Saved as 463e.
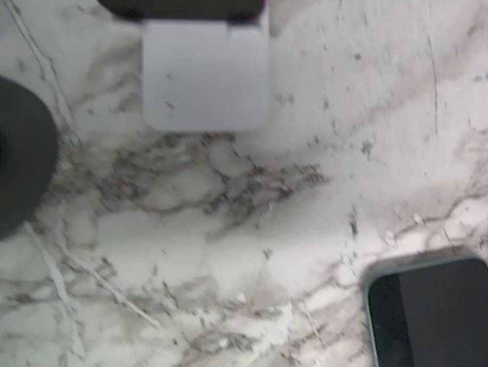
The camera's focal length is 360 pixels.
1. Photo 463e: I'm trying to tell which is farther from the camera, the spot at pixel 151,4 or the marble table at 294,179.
the marble table at 294,179
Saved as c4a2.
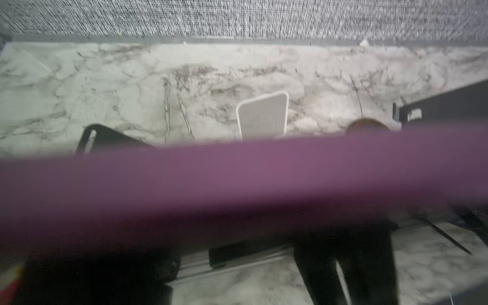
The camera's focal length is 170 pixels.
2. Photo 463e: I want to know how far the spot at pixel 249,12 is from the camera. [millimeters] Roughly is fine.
162 mm
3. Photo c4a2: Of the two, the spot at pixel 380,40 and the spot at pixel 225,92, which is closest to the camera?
the spot at pixel 225,92
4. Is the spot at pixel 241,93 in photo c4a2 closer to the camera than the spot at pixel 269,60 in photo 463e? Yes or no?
no
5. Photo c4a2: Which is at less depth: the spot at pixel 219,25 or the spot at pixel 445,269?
the spot at pixel 445,269
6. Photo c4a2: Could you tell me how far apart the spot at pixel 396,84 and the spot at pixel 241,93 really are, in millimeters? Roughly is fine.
324 mm
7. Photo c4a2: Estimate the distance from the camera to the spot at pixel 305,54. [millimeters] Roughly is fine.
370 mm
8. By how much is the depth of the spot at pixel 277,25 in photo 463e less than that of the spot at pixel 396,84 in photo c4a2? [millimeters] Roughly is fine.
149 mm
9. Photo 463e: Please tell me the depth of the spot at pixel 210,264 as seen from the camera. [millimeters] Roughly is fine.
199 mm
